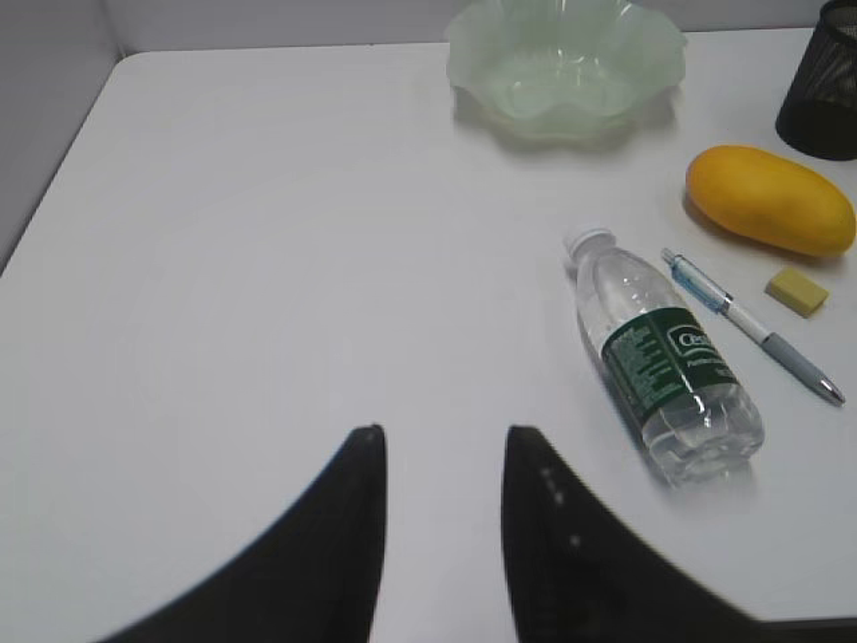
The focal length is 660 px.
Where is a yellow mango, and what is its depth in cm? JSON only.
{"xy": [759, 194], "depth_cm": 45.4}
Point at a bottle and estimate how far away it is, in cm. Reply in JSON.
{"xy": [698, 418], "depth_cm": 34.0}
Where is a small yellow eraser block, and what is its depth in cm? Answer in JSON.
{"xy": [793, 288], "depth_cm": 44.4}
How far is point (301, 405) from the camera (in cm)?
40.6
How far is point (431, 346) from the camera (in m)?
0.433
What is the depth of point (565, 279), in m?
0.468
